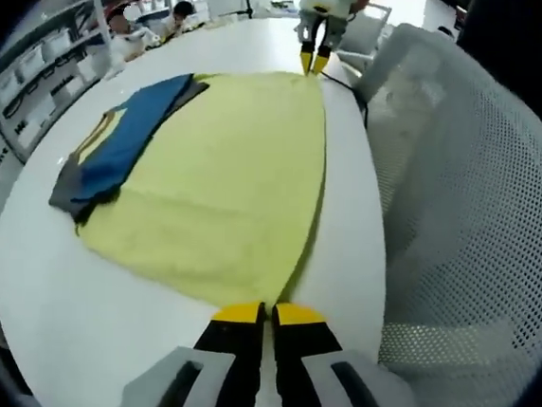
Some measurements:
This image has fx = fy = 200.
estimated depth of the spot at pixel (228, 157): 19.3 centimetres
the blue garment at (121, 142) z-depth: 22.0 centimetres
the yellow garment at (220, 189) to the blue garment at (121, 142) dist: 19.1 centimetres
